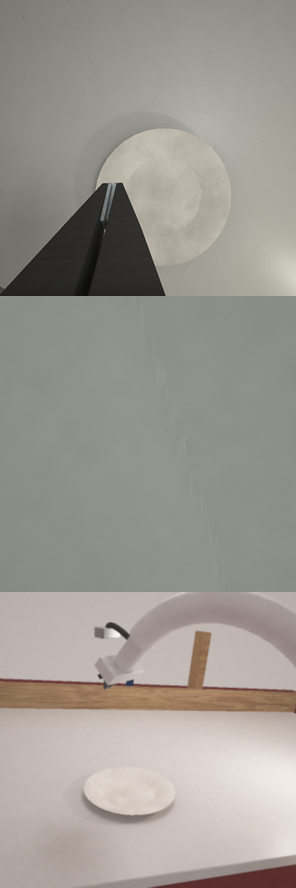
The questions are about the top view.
The camera depth at the plate at <172, 191> is 40.1 cm.
The distance from the camera to the spot at <29, 6> comes out to 41.0 cm.
The distance from the camera to the spot at <99, 130> is 40.6 cm.
Seen from the camera, the spot at <36, 198> lies at a depth of 40.2 cm.
From the lens, the spot at <5, 63> is about 40.7 cm away.
From the lens, the spot at <92, 151> is about 40.5 cm away.
